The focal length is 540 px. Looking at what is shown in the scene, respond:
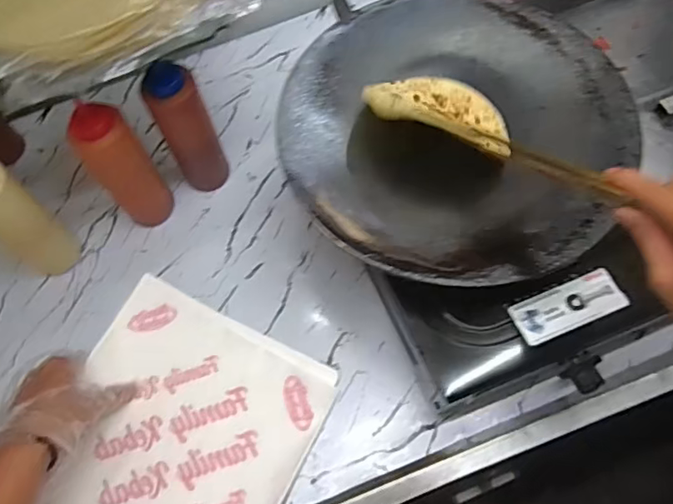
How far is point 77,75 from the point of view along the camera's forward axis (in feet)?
1.352

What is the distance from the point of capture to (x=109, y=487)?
542mm

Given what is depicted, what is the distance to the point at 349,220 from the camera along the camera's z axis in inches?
19.77

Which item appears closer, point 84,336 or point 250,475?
point 250,475

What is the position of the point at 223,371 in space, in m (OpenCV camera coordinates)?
(-0.123, 0.127, 0.585)

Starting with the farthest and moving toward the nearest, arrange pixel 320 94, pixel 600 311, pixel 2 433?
1. pixel 320 94
2. pixel 600 311
3. pixel 2 433

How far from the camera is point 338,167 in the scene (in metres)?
0.534

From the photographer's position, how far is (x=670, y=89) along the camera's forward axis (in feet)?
2.141

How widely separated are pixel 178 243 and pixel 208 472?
10.28 inches

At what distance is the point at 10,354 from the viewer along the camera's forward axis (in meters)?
0.613

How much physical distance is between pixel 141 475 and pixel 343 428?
20.9 centimetres

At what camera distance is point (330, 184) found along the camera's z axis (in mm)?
522

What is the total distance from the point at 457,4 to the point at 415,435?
45.1 cm

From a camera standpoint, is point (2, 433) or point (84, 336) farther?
point (84, 336)

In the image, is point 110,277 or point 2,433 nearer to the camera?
point 2,433

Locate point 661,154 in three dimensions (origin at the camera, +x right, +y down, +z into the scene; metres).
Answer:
(0.351, -0.108, 0.619)

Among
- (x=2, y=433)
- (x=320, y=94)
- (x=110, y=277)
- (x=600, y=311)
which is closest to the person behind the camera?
(x=2, y=433)

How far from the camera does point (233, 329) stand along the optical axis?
59.7cm

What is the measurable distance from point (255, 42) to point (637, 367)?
62.9cm

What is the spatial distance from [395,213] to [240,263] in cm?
21.5

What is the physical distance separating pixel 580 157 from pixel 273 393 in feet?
1.246

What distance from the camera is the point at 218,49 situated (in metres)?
0.780

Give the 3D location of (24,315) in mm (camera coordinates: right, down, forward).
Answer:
(-380, 77, 634)
